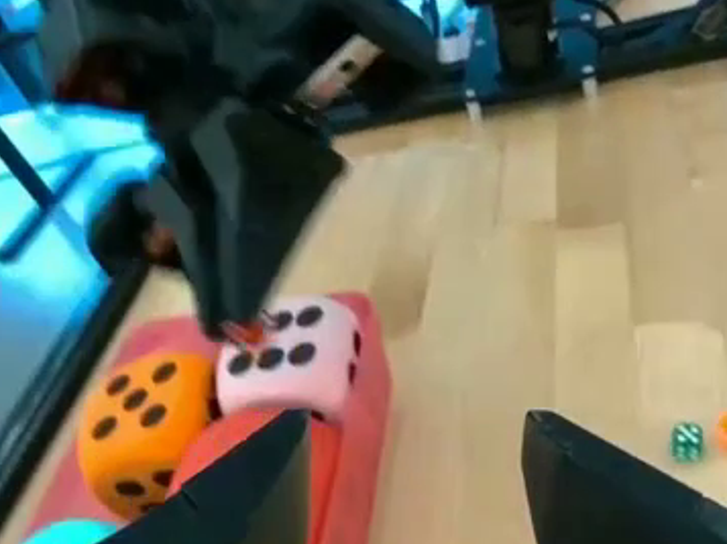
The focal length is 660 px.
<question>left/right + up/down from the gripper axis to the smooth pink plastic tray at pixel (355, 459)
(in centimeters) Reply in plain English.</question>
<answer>The in-plane displacement from the gripper axis to the smooth pink plastic tray at pixel (355, 459) amounts to 0.8 centimeters to the left and 13.1 centimeters down.</answer>
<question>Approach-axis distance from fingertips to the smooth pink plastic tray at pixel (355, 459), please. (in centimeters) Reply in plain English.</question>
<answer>Measured along the approach axis, the fingertips are short of the smooth pink plastic tray at pixel (355, 459) by 20.8 centimeters.</answer>
